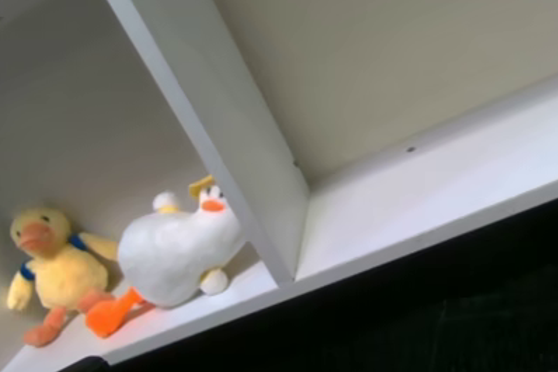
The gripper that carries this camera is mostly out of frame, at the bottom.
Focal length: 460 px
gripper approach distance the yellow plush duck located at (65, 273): 29.2cm
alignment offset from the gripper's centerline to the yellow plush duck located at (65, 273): left by 26.5cm, down by 17.4cm
